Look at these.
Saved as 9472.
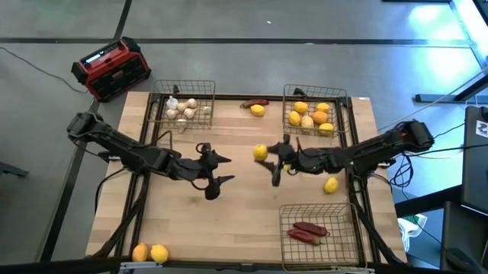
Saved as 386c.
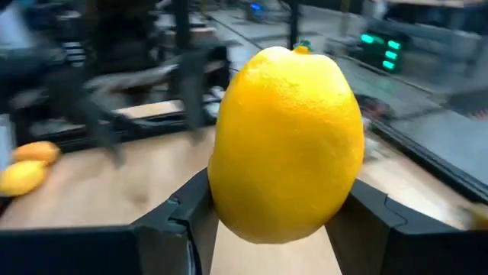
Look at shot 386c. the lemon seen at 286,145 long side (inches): 2.5
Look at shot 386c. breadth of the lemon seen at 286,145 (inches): 1.8
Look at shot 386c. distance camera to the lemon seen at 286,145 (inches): 2.7
